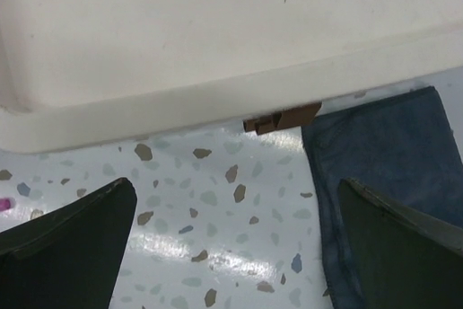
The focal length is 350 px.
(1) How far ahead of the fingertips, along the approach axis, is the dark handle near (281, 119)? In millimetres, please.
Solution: 47 mm from the fingertips.
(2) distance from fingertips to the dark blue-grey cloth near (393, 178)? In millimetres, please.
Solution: Distance is 289 mm.
